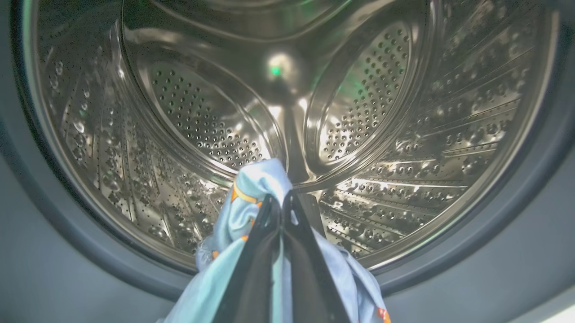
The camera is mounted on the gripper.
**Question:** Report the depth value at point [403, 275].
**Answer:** 19.5 centimeters

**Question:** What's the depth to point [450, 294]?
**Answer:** 16.2 centimeters

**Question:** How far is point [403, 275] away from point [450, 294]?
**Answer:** 3.8 centimeters

